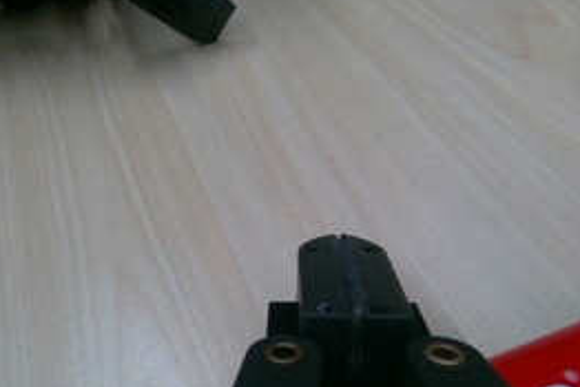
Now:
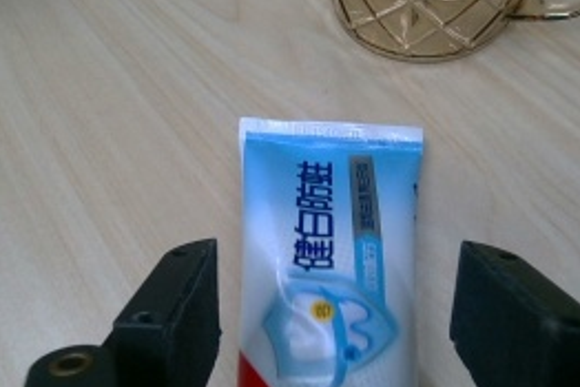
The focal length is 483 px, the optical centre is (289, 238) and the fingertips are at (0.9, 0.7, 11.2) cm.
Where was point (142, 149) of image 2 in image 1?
[428, 177]
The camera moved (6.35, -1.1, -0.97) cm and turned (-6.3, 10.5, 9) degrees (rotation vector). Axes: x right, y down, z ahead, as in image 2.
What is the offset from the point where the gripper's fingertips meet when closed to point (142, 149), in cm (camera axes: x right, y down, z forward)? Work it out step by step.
Same point in image 1: (428, 177)
Lens distortion: small
With the camera's turn undone = (428, 177) rotated by (6.3, -10.5, -9) degrees = (323, 111)
Disparity in x = 323 − 142 = 181 px
Pixels from centre = 323 − 289 = 34 px
Depth = (focal length × move right − pixels from centre × move ahead) ÷ disparity = (483 × 6.35 − 34 × (-0.97)) ÷ 181 = (3067.05 − (-32.98)) ÷ 181 = 3100.03 ÷ 181 = 17.1 cm
Right of the camera = (x − centre x) × depth ÷ focal length = (142 − 289) × 17.1 ÷ 483 = -5.2 cm
Down from the camera = (y − centre y) × depth ÷ focal length = (149 − 238) × 17.1 ÷ 483 = -3.2 cm
Offset = (right, down, depth) − fingertips = (-5.2, -3.2, 17.1) − (0.9, 0.7, 11.2) = (-6.1, -3.9, 5.9) cm
Is that point where the fingertips would close? no
